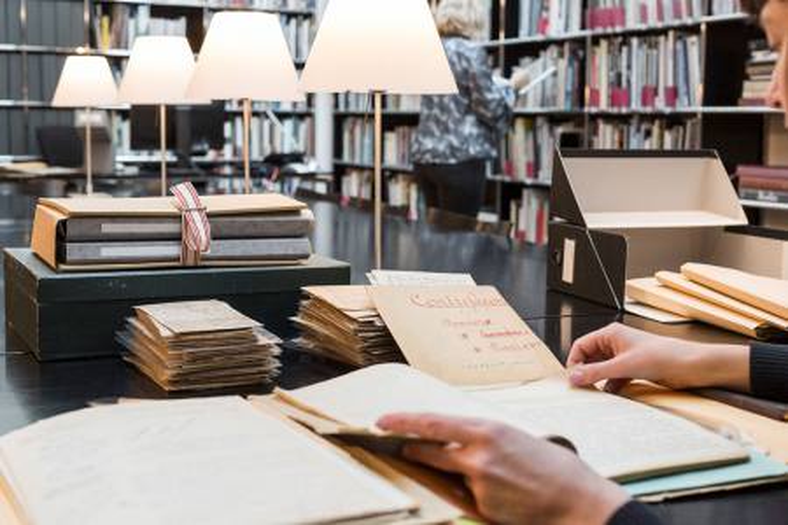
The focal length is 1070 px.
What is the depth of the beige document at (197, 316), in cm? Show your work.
Edges: (134, 308), (260, 325)
True size ≈ 14.4 cm
Apparent size = √((260 - 134)² + (325 - 308)²) = 127 px
Distance = focal length × true size / apparent size = 1070 × 14.4 / 127 = 121.3 cm
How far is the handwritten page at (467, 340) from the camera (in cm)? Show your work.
Edges: (371, 287), (564, 372)
True size ≈ 23.7 cm
Apparent size = √((564 - 371)² + (372 - 287)²) = 211 px
Distance = focal length × true size / apparent size = 1070 × 23.7 / 211 = 120.2 cm
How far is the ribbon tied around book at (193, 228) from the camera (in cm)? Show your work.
Edges: (185, 181), (198, 262)
True size ≈ 10.5 cm
Apparent size = √((198 - 185)² + (262 - 181)²) = 82 px
Distance = focal length × true size / apparent size = 1070 × 10.5 / 82 = 137.0 cm
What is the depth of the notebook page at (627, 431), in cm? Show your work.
Edges: (472, 390), (710, 468)
True size ≈ 21.9 cm
Apparent size = √((710 - 472)² + (468 - 390)²) = 250 px
Distance = focal length × true size / apparent size = 1070 × 21.9 / 250 = 93.7 cm
